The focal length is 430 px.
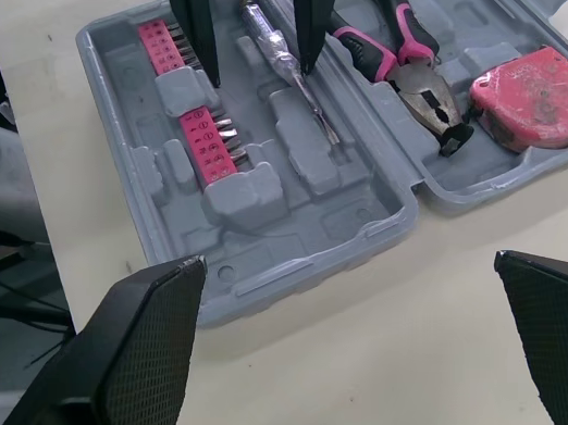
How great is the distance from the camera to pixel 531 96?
21.5 cm

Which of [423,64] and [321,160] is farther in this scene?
[423,64]

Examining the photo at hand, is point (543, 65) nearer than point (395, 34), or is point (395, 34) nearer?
point (543, 65)

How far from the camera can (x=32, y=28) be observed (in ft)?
0.978

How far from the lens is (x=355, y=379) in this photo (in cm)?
17.8

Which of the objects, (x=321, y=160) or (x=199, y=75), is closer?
(x=321, y=160)

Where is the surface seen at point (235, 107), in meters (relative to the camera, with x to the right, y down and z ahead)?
(-0.026, -0.058, 0.241)

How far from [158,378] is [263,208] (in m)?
0.133

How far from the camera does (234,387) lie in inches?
7.06

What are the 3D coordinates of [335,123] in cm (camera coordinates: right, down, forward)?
(2.7, -4.6, 22.4)

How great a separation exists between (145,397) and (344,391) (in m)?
0.127

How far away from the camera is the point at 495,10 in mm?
260

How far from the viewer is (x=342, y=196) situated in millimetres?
208

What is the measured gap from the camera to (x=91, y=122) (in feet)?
0.835

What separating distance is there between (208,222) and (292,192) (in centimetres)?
4.2

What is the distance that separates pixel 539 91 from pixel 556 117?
0.063 ft

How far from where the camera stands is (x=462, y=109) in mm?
233
